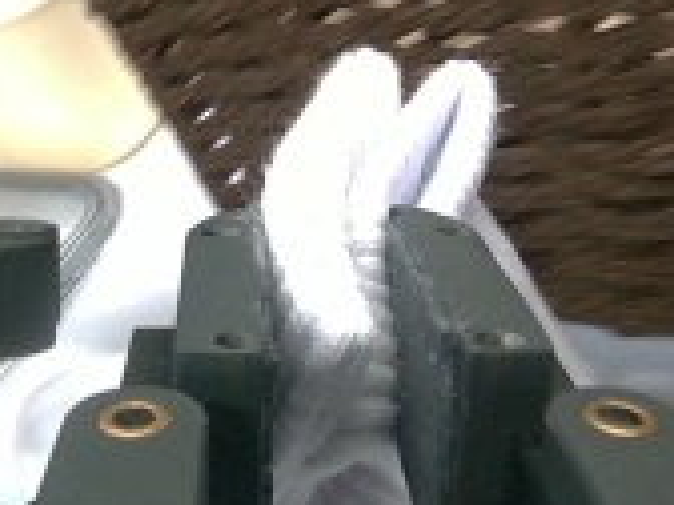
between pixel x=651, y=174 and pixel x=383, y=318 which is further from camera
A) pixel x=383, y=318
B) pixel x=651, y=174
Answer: B) pixel x=651, y=174
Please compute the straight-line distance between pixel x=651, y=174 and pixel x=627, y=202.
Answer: 1.1 cm.
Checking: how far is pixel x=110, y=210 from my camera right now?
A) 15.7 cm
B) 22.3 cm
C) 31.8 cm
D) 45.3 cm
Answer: C) 31.8 cm
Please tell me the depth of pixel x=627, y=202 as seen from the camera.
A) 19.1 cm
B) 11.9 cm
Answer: A) 19.1 cm
